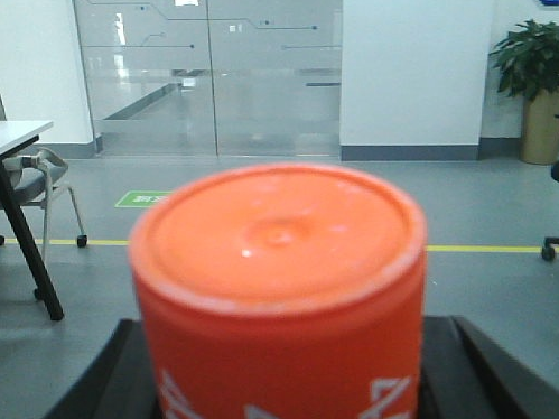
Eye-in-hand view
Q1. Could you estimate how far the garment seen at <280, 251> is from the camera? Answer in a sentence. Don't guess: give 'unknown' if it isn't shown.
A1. unknown

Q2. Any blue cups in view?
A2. No.

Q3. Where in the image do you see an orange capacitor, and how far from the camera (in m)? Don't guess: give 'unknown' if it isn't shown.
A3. <281, 324>, 0.07 metres

